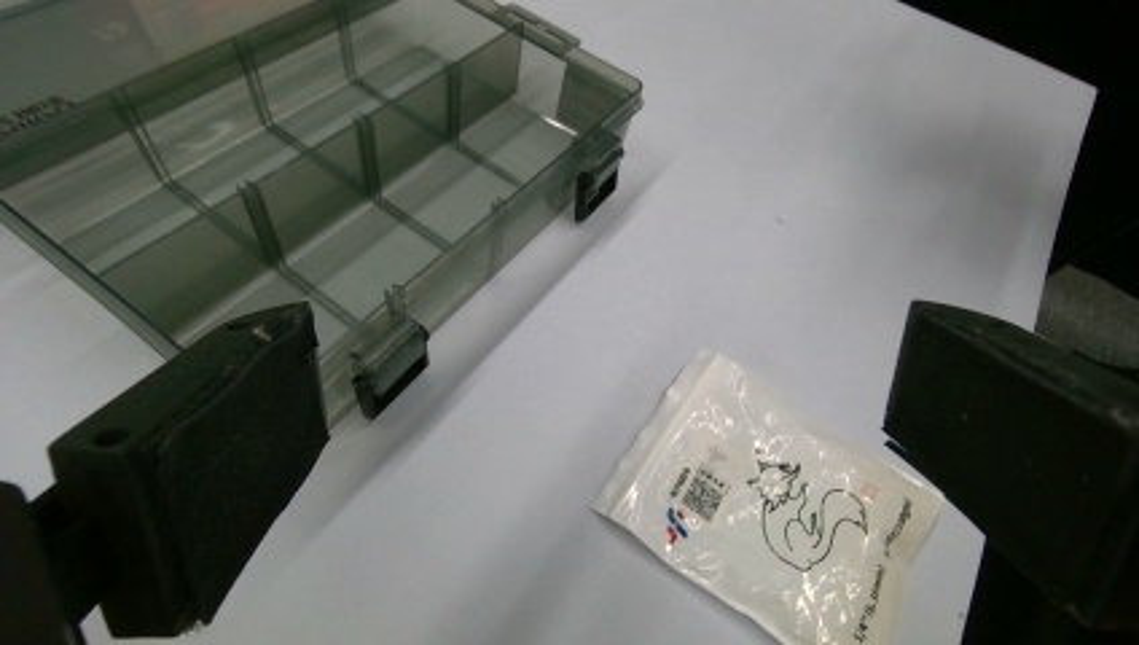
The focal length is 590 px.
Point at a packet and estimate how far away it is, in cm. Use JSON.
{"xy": [780, 517], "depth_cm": 19.3}
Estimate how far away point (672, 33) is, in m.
0.352
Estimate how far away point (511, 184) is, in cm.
25.7
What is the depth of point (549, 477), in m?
0.188
